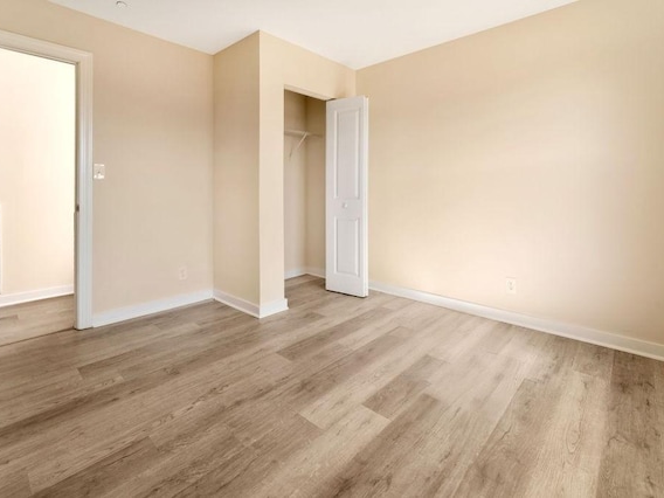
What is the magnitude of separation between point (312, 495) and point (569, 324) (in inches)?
98.1

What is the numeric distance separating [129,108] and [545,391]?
372 centimetres

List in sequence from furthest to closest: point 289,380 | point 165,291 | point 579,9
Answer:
point 165,291, point 579,9, point 289,380

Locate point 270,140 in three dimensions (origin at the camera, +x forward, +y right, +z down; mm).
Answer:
(3100, -565, -988)

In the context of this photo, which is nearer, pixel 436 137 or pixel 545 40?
pixel 545 40

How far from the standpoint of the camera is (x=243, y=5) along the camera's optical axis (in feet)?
8.35

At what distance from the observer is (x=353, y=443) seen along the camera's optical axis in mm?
1527

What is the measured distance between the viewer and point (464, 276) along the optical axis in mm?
3310

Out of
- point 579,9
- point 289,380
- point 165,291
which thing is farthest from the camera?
point 165,291

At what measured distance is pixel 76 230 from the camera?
268 centimetres

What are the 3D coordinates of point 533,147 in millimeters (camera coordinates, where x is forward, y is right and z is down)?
(2835, 1631, -820)

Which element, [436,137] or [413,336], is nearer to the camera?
[413,336]

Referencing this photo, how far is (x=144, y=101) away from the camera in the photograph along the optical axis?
2984 mm

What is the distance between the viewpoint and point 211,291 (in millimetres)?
3622

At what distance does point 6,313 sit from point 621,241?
16.9 feet

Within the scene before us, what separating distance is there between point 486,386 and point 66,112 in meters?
4.70

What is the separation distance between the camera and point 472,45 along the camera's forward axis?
10.2 feet

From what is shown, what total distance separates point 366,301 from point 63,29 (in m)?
3.45

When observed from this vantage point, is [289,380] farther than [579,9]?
No

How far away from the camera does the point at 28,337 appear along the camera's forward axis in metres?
2.57

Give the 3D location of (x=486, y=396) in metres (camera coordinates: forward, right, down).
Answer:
(1.92, 0.85, 0.82)

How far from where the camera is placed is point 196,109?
3.38 m

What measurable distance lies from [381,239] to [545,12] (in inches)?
93.5
